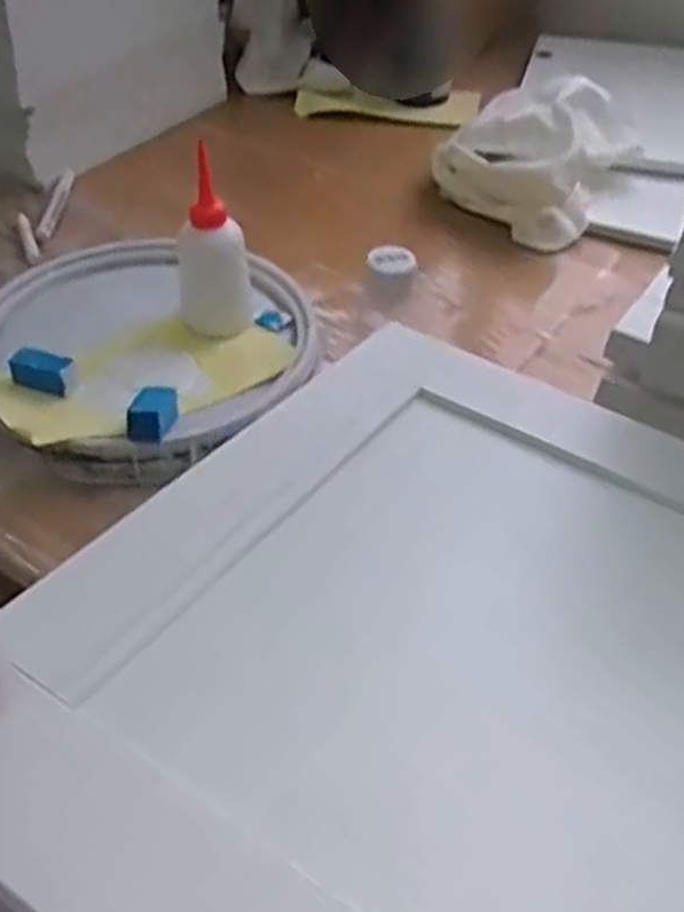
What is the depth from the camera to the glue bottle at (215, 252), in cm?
72.7
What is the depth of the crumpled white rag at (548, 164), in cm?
95.8
